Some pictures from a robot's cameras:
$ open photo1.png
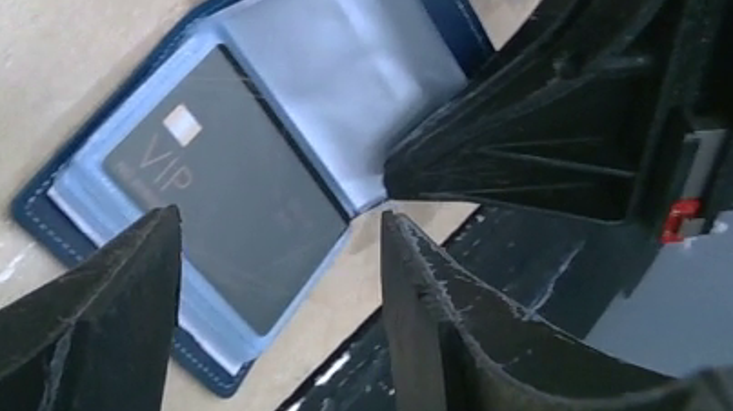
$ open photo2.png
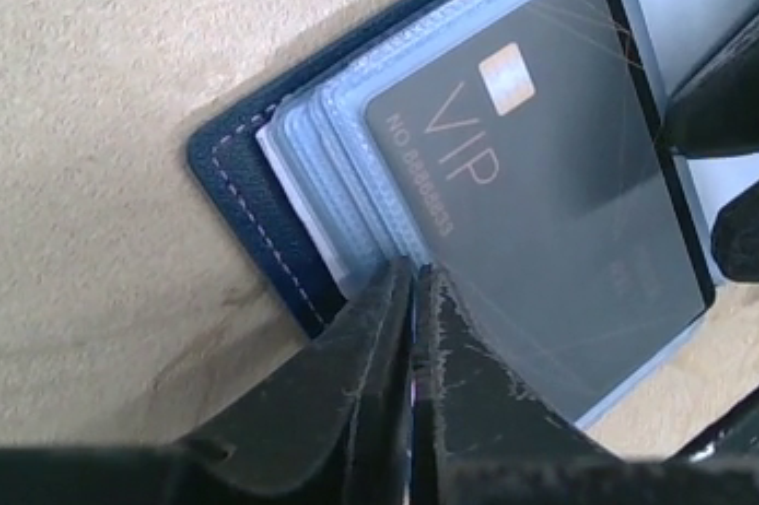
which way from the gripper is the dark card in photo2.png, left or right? right
